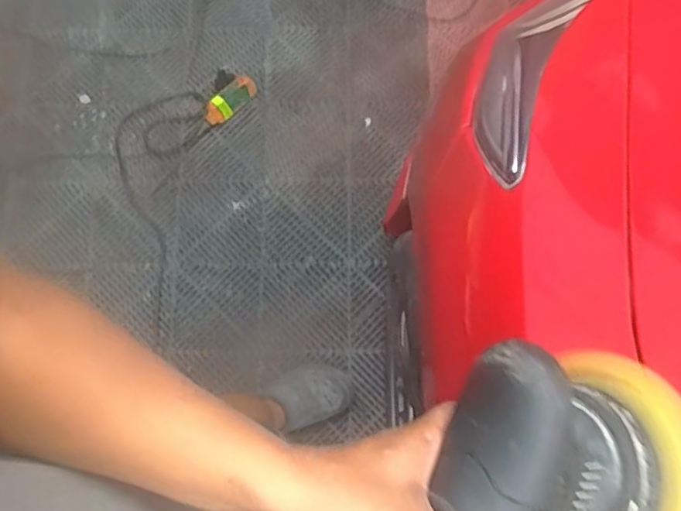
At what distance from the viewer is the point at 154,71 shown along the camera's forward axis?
149.6 centimetres

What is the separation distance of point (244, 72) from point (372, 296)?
62.5cm

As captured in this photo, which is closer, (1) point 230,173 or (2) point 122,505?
(2) point 122,505

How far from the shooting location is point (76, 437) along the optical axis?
0.34 metres

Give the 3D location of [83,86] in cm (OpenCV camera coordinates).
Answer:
(-62.7, -41.2, 148.6)

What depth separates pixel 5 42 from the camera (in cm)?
157.5

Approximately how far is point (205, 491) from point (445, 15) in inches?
55.55

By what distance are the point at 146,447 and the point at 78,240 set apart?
1.16 meters

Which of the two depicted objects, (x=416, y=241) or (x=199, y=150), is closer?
(x=416, y=241)

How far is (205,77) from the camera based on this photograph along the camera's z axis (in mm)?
1487

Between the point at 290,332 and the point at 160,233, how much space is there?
0.38 metres

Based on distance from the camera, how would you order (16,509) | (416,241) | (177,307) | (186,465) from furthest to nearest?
(177,307), (416,241), (186,465), (16,509)

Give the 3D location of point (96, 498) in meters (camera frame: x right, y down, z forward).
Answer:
(-0.144, 0.144, 0.361)

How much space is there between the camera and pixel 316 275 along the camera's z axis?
138.8 cm

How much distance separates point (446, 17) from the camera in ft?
4.95

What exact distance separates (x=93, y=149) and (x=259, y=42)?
1.562ft

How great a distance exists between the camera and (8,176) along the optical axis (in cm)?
142.2

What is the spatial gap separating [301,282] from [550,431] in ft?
3.49

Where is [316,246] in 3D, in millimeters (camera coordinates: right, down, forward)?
(-56, -20, 1405)

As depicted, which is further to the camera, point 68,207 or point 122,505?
point 68,207

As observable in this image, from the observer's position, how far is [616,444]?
0.37 m

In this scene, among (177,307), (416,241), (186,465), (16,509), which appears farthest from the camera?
(177,307)

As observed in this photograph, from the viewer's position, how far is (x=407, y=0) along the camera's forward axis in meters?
1.53
